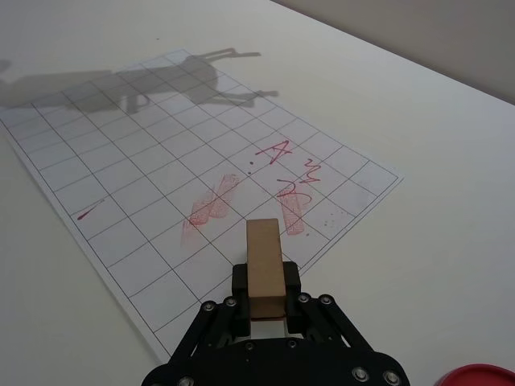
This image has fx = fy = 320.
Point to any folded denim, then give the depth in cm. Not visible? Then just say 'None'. None
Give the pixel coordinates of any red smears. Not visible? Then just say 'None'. 211,203
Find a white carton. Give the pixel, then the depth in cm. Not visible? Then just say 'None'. None
